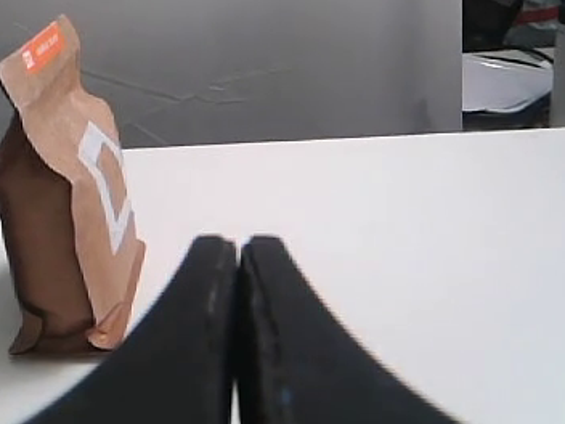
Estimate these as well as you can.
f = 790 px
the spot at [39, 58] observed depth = 432 mm
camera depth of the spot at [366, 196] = 635 mm
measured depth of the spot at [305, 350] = 85 mm
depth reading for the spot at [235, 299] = 99 mm
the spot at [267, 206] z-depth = 624 mm
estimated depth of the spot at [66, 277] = 444 mm
